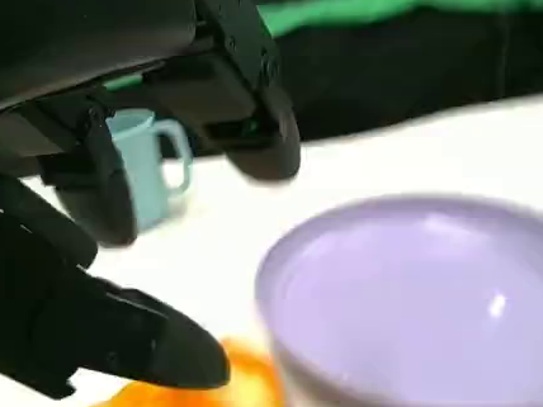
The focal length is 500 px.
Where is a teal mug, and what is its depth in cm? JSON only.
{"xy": [137, 132], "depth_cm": 42.5}
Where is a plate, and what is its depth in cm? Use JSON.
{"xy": [430, 307], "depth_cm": 30.1}
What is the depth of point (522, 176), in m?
0.419
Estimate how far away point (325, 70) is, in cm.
83.4
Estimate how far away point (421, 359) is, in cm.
26.7
